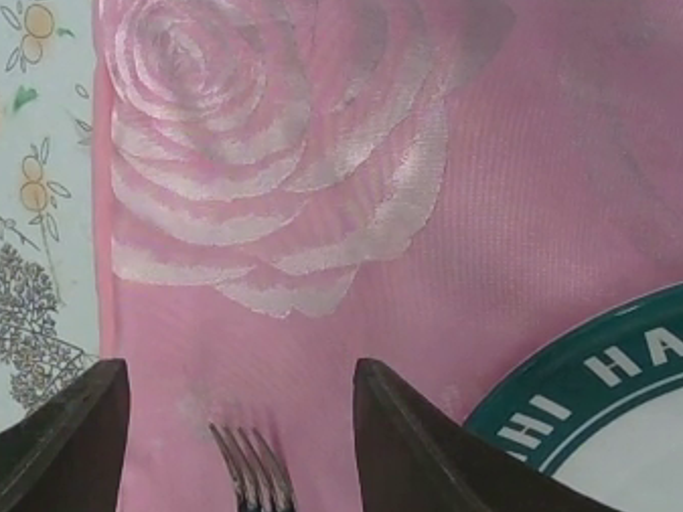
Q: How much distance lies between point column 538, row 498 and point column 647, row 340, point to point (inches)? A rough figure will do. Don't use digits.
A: five inches
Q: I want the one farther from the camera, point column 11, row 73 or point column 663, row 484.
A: point column 11, row 73
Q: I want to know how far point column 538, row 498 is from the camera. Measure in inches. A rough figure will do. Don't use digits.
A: three inches
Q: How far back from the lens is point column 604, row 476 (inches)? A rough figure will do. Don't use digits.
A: eight inches
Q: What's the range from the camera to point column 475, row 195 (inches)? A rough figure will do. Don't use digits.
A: eight inches
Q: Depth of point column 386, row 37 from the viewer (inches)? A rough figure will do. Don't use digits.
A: eight inches
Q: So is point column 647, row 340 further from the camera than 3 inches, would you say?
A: yes
